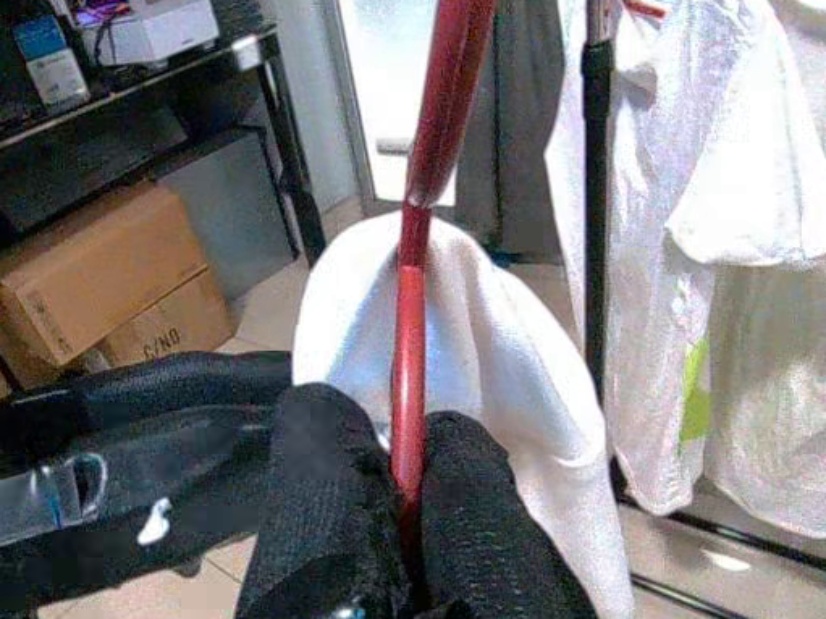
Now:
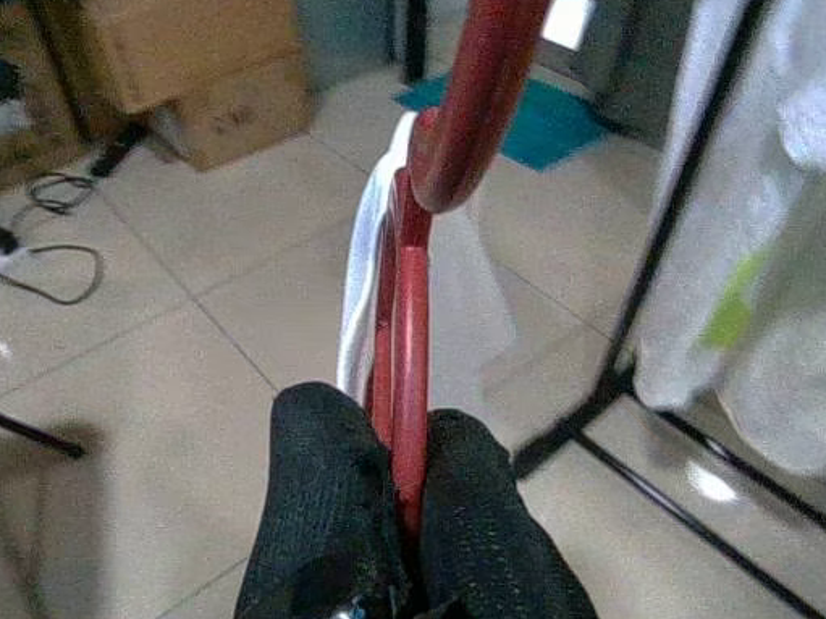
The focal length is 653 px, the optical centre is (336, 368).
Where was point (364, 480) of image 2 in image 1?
on the gripper
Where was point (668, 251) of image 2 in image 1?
[611, 360]
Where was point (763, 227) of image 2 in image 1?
[694, 321]
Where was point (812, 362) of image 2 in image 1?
[789, 430]
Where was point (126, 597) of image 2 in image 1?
out of view
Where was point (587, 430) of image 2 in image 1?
hidden
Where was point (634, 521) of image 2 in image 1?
out of view
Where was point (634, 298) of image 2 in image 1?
hidden
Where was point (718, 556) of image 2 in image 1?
out of view
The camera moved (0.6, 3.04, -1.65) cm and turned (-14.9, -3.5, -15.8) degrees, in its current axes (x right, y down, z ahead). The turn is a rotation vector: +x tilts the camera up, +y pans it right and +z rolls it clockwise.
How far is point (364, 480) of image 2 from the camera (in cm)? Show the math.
In image 1: it moves with the camera, so can't triangulate
Depth by eye ~ 7.1 cm
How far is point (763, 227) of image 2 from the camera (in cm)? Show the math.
In image 1: (694, 321)
Lens distortion: small
With the camera's turn undone = (694, 321) rotated by (14.9, 3.5, 15.8) degrees = (784, 256)
Disparity in y = 256 - 227 = 29 px
Pixels from centre = 256 - 368 = -112 px
Depth = (focal length * move down - pixels from centre * move ahead) / disparity = (653 * 3.04 - (-112) * (-1.65)) / 29 = (1985.12 - 184.8) / 29 = 1800.32 / 29 = 62.1 cm
